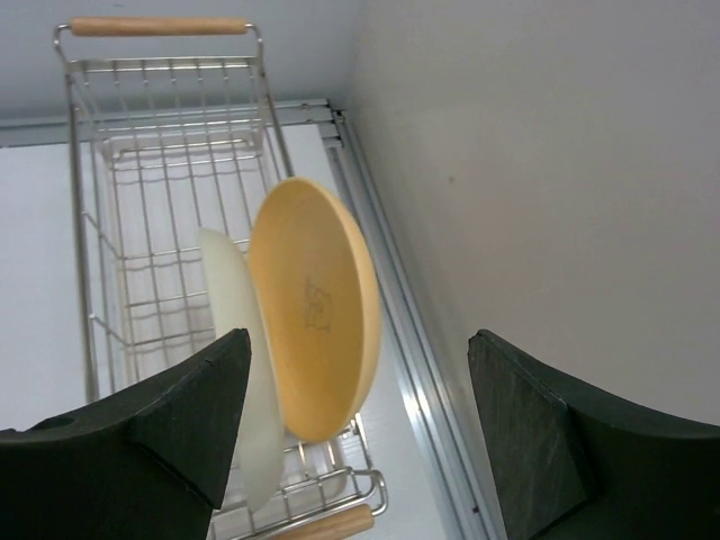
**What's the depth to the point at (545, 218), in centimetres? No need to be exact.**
Approx. 32 cm

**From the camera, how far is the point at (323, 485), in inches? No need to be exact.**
Approx. 16 in

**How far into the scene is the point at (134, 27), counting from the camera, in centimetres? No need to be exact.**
Approx. 38 cm

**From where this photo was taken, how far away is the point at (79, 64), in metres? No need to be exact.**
Approx. 0.39 m

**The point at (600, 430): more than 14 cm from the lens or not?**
No

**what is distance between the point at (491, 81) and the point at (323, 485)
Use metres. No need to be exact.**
Approx. 0.37 m

